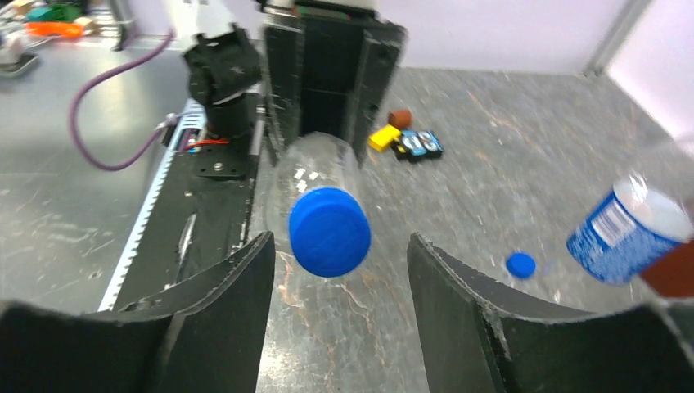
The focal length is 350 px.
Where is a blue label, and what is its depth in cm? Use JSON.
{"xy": [615, 247], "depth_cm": 30.4}
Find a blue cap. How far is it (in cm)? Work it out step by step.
Location: (328, 223)
Edges: (314, 189), (343, 274)
Size in the image = sqrt((343 - 314)^2 + (274 - 189)^2) = 90 px
Physical size: about 3.2 cm
Depth = focal length * physical size / size in the image = 350 * 3.2 / 90 = 12.4 cm
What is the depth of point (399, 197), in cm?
47.2
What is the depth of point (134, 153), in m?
0.491
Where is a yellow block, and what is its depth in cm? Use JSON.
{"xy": [381, 138], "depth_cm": 53.2}
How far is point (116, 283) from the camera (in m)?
0.360
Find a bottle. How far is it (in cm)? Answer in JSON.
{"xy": [637, 225], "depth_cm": 28.3}
